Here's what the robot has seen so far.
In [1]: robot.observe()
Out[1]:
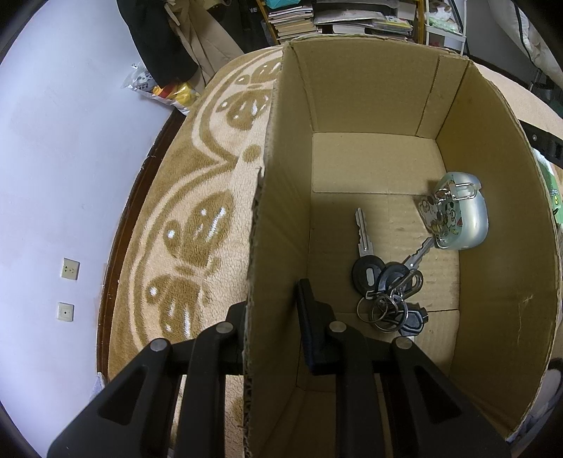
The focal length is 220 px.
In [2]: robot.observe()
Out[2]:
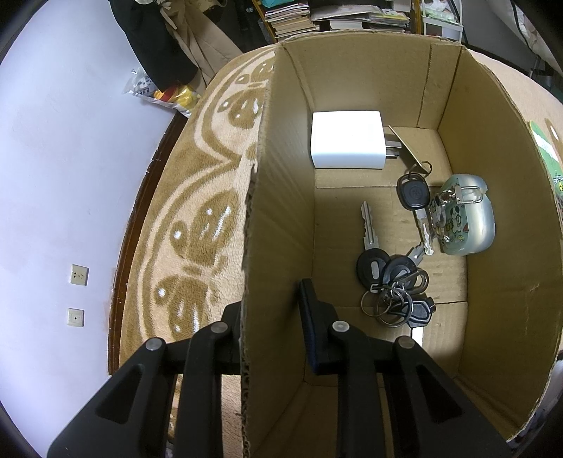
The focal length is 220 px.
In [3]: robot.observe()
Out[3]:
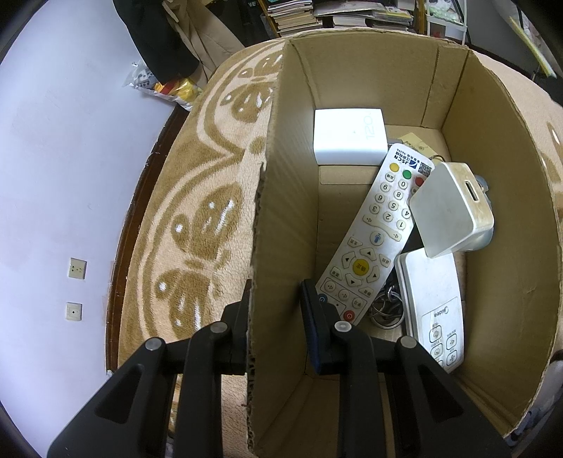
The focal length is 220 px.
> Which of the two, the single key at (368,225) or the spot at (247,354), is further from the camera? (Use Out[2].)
single key at (368,225)
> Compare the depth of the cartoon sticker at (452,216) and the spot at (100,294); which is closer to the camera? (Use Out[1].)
cartoon sticker at (452,216)
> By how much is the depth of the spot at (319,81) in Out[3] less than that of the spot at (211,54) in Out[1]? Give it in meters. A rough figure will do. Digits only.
0.56
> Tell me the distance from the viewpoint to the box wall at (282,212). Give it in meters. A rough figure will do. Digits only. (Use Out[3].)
0.10
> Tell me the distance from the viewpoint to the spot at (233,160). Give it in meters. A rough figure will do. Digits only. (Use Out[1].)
0.25
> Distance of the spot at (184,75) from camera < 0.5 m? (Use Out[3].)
no
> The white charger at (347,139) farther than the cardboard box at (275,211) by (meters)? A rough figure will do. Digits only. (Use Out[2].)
0.07
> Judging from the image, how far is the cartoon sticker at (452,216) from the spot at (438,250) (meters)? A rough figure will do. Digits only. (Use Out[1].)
0.04
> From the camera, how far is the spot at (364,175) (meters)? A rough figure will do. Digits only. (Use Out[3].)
0.18
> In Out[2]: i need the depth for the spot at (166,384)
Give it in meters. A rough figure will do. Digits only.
0.05
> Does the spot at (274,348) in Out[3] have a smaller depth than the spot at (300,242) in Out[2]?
yes
